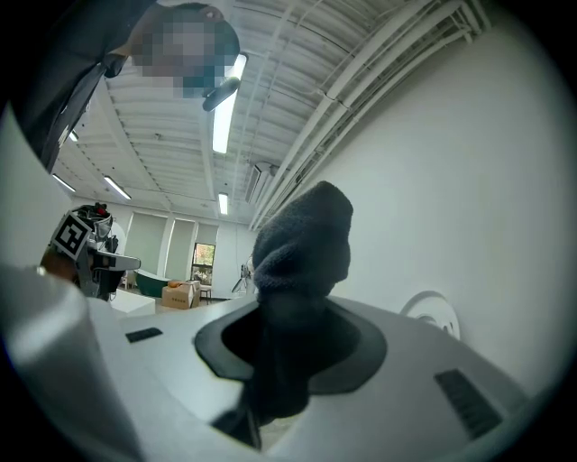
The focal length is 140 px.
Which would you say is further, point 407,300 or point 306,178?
point 306,178

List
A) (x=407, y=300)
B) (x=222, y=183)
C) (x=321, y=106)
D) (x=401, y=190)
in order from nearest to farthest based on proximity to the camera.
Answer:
(x=407, y=300) < (x=401, y=190) < (x=321, y=106) < (x=222, y=183)

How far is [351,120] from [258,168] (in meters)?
1.44

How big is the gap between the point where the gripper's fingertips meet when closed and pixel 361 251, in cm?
109.7

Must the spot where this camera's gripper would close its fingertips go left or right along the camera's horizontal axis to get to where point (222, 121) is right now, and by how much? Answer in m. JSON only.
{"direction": "left", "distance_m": 0.707}

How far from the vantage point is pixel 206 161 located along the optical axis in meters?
1.77

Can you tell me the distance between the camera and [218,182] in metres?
2.61

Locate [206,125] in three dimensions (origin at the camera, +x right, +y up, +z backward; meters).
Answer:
(-1.052, 1.262, -1.267)

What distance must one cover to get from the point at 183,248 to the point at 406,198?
17.077ft

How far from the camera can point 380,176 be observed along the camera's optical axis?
943 millimetres

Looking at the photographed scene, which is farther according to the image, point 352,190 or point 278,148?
point 278,148

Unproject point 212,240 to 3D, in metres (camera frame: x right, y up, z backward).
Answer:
(-2.668, -0.375, -4.125)

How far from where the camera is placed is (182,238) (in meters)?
3.69

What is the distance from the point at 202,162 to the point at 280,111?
1.66m

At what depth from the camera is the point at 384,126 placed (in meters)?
0.88

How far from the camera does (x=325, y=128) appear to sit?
45.77 inches

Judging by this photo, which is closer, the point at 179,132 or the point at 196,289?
the point at 179,132

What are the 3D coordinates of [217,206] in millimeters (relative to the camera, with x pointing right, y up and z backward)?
(-1979, 604, -3301)

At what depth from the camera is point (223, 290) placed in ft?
12.39

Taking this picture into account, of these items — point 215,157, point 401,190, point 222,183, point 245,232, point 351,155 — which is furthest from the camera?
point 245,232

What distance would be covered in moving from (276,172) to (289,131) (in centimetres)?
71.4

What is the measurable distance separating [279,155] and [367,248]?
1806mm

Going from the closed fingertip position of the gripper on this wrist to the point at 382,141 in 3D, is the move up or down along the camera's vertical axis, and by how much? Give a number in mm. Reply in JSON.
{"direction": "up", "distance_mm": 797}

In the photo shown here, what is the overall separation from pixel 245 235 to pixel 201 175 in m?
2.54

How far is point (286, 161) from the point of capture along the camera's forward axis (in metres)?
1.66

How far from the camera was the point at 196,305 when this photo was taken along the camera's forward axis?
9.065 feet

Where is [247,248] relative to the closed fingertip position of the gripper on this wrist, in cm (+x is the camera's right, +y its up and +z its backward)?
(-152.0, -60.0, -431.9)
